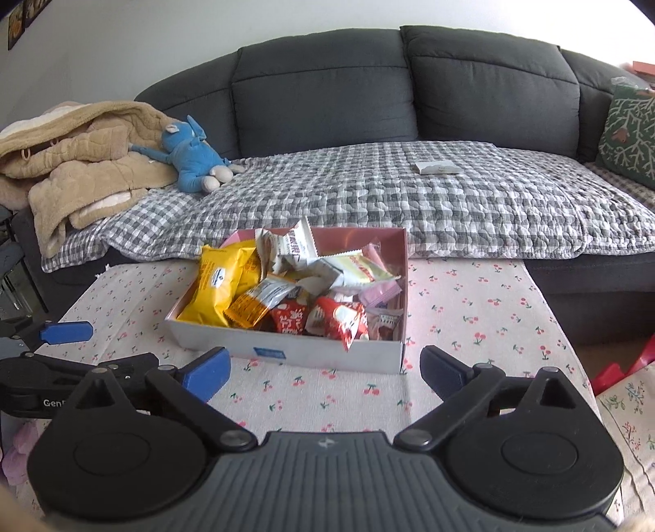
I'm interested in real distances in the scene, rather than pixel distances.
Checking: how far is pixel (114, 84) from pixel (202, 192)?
1091 mm
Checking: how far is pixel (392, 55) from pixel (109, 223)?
949 mm
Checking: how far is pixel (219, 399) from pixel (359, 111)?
822 mm
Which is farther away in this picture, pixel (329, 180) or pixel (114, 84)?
Pixel (114, 84)
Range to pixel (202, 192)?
747 mm
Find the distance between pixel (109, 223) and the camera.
623 mm
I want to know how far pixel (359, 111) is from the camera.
788 mm
